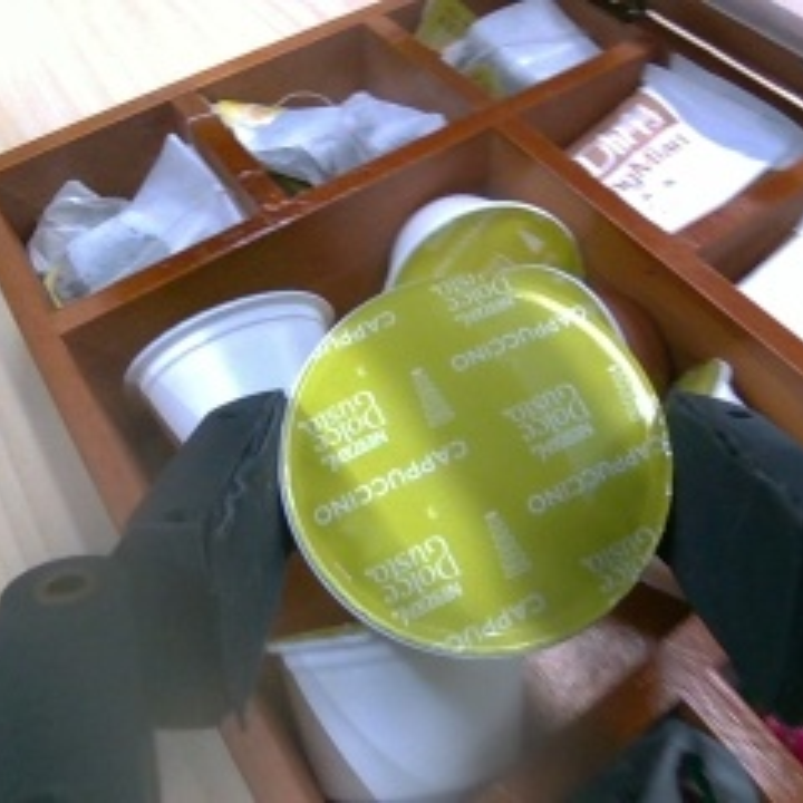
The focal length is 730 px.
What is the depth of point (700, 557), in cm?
8.8
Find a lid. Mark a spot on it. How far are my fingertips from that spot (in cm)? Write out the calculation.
Where the fingertips would meet: at (471, 443), depth ~ 11.2 cm
Lid: at (476, 446), depth ~ 9.1 cm
Forward = object depth - fingertip depth = 9.1 - 11.2 = -2.1 cm
Right of the fingertips ~ -0.1 cm
Down from the fingertips ~ -0.1 cm
Straight-line distance = sqrt(forward**2 + right**2 + down**2) = sqrt((-2.1)**2 + (-0.1)**2 + (-0.1)**2) = 2.1 cm
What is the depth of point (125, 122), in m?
0.198
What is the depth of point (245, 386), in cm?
15.7
